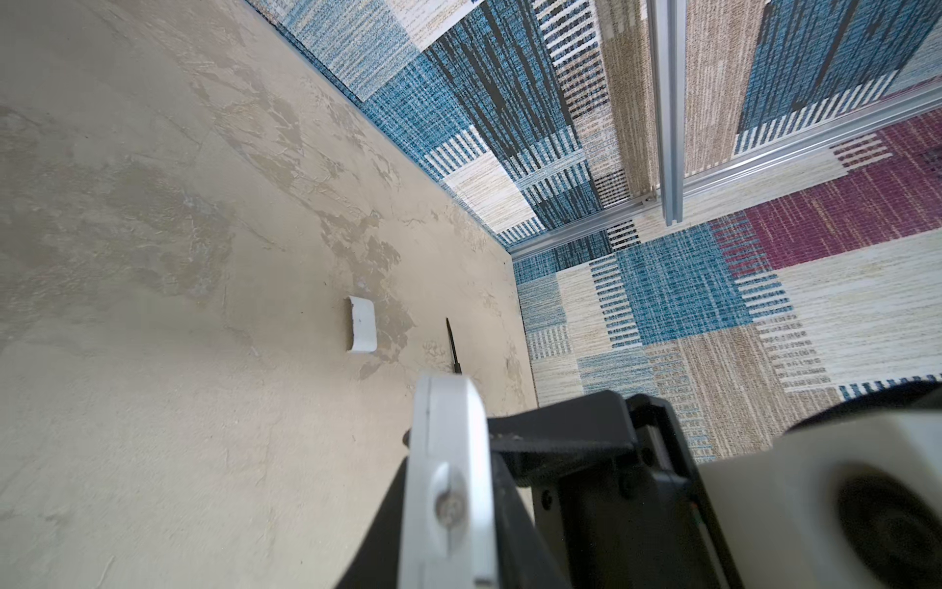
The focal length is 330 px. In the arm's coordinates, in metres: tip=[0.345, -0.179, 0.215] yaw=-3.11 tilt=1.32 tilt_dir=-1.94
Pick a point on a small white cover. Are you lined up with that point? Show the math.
Small white cover: at (361, 325)
Where the gripper would land if lowered straight down: (147, 511)
Gap right in the image ~ 0.110 m
Gap up in the image ~ 0.158 m
Image right, in the arm's axes = (cos(yaw), sin(yaw)) = (cos(-3.11), sin(-3.11)) = (-1.000, -0.032)
Image up, in the arm's axes = (-sin(yaw), cos(yaw)) = (0.032, -1.000)
Move = gap right * image right + gap up * image up = 0.110 * (-1.000, -0.032) + 0.158 * (0.032, -1.000) = (-0.105, -0.162) m
Target = tip + move = (0.345, -0.179) + (-0.105, -0.162) = (0.240, -0.341) m
Length of the move = sqrt((-0.105)**2 + (-0.162)**2) = 0.193 m
Lined up (within 0.02 m)? 0.193 >= 0.02, so no
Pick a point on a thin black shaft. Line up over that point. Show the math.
Thin black shaft: at (452, 347)
Where the gripper would land if lowered straight down: (147, 511)
Gap right in the image ~ 0.296 m
Gap up in the image ~ 0.214 m
Image right, in the arm's axes = (cos(yaw), sin(yaw)) = (cos(-3.11), sin(-3.11)) = (-1.000, -0.032)
Image up, in the arm's axes = (-sin(yaw), cos(yaw)) = (0.032, -1.000)
Move = gap right * image right + gap up * image up = 0.296 * (-1.000, -0.032) + 0.214 * (0.032, -1.000) = (-0.289, -0.223) m
Target = tip + move = (0.345, -0.179) + (-0.289, -0.223) = (0.056, -0.402) m
Length of the move = sqrt((-0.289)**2 + (-0.223)**2) = 0.365 m
Already lined up (within 0.02 m)? 0.365 >= 0.02, so no
